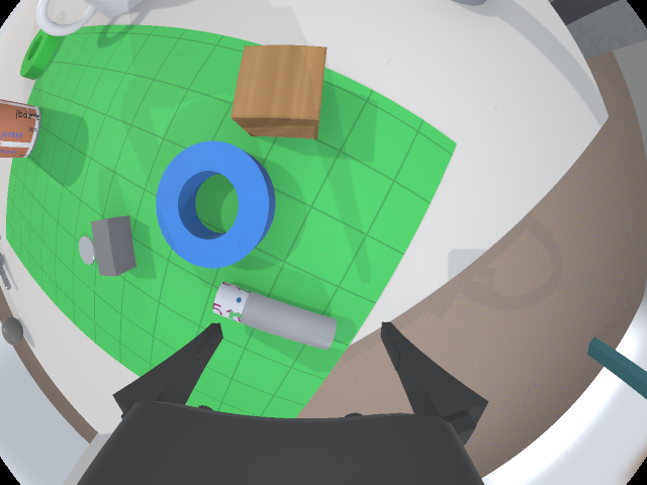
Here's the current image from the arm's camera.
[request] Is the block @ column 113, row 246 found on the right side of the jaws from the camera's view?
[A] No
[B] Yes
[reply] A
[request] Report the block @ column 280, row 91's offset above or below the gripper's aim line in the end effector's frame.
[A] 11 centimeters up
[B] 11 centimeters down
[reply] A
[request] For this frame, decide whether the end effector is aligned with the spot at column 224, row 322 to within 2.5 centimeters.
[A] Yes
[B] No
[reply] B
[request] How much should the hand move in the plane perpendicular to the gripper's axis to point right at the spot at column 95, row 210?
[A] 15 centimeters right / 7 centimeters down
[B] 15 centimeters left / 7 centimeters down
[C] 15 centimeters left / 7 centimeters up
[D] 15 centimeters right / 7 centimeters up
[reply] C
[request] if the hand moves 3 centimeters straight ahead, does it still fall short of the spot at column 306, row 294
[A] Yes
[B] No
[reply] B
